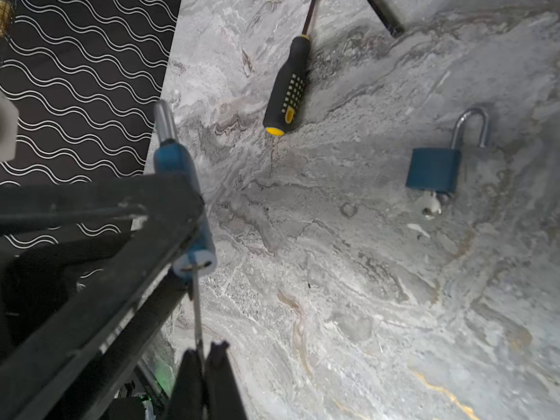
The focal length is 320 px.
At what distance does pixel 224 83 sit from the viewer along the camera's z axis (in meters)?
0.432

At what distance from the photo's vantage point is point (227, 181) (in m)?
0.386

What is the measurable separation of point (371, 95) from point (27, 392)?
274mm

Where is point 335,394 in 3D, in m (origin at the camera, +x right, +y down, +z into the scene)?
(0.035, 0.121, 0.250)

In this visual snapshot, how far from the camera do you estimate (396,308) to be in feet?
0.764

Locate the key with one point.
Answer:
(196, 301)

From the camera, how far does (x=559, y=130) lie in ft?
0.640

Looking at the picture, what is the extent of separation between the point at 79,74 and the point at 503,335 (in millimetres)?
691

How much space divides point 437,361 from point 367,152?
5.26 inches

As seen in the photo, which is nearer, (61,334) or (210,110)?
(61,334)

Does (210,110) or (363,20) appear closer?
(363,20)

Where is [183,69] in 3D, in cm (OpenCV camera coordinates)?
(-17.7, -24.3, 54.5)

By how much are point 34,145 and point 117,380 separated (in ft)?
1.930

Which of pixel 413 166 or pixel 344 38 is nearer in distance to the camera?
pixel 413 166

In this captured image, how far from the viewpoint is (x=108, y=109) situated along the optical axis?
59.5cm

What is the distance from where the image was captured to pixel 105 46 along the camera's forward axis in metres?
0.578

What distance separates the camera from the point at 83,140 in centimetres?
56.5

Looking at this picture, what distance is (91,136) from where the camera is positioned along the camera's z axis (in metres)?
0.574
